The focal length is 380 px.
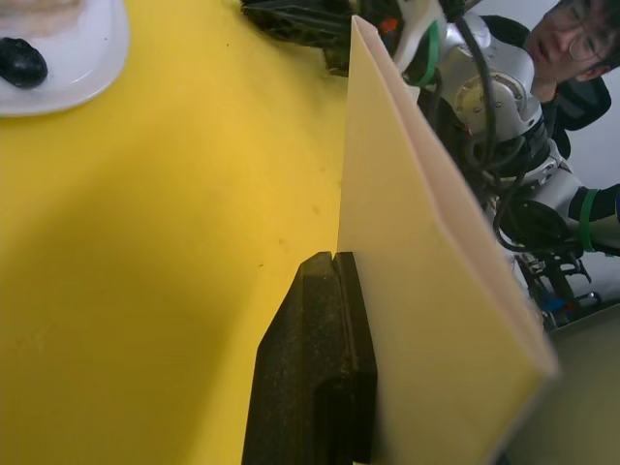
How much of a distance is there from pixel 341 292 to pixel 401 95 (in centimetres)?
3.5

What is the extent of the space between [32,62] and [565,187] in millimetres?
371

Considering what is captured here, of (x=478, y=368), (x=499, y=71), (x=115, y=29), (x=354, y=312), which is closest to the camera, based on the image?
(x=478, y=368)

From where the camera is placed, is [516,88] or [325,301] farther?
[516,88]

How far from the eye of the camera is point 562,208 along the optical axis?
1.069 feet

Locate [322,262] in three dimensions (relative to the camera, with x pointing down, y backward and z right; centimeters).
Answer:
(0.6, -7.7, 0.2)

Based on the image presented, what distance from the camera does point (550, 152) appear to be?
0.315 meters

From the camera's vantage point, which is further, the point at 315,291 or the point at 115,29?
the point at 115,29

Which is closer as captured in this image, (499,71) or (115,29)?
(115,29)

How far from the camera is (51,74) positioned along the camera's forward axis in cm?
11.0

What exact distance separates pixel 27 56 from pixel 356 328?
10.9 cm

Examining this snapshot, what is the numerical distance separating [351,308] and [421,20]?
0.217m

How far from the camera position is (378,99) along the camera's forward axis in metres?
0.068

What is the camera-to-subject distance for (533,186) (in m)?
0.327

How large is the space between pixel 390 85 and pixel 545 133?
0.301 meters

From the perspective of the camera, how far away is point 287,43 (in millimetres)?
251

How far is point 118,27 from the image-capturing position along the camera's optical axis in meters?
0.135

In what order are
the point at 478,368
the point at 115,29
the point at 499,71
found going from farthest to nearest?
the point at 499,71, the point at 115,29, the point at 478,368

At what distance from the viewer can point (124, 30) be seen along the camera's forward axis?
137mm

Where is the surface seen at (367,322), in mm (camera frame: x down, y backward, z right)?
(15, -62, 9)

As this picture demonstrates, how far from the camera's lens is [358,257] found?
69 millimetres

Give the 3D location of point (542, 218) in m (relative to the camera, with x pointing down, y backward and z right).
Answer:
(-0.012, -0.331, 0.202)
